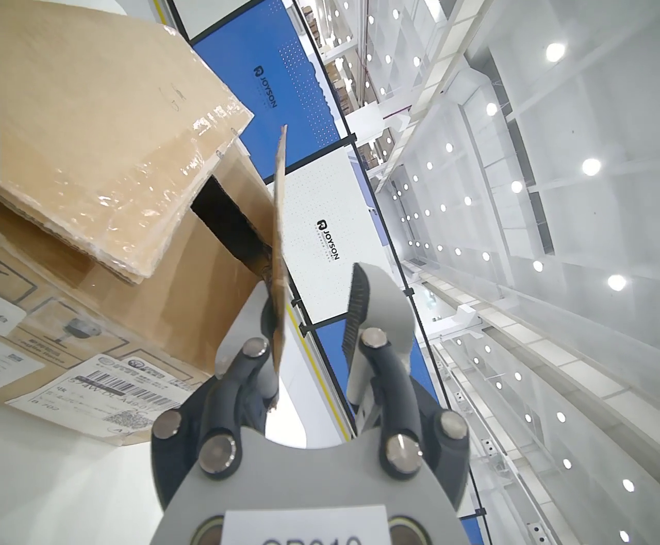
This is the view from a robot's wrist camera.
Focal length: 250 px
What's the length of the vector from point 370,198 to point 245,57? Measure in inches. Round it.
69 in
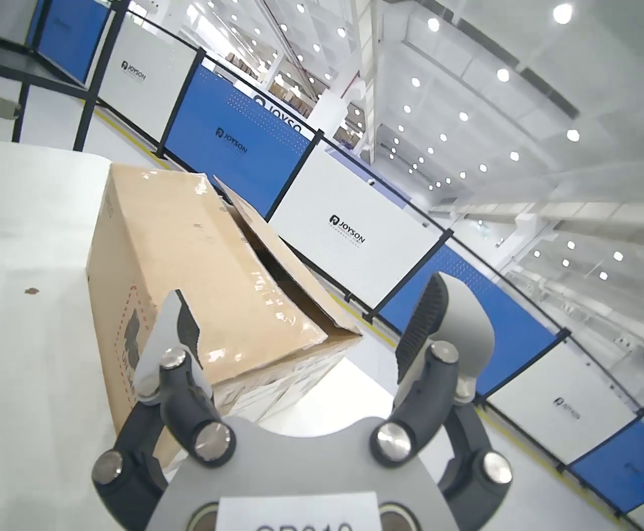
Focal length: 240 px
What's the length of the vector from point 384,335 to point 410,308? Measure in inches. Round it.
16 in
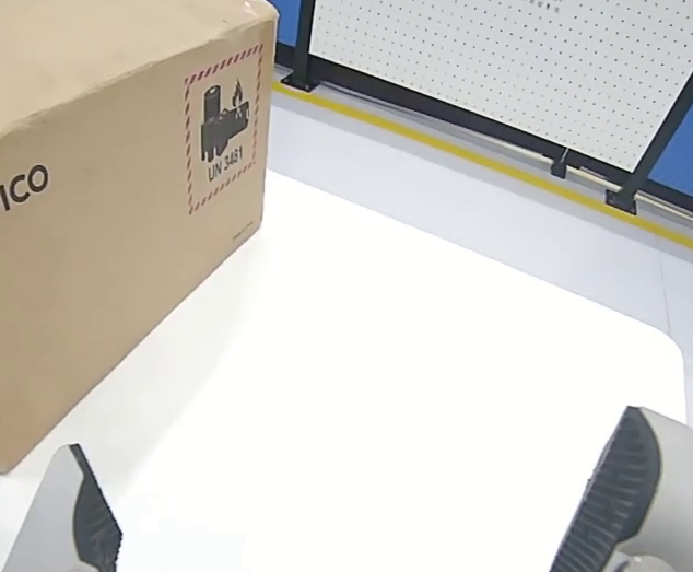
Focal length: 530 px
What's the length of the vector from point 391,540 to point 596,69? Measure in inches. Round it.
92 in
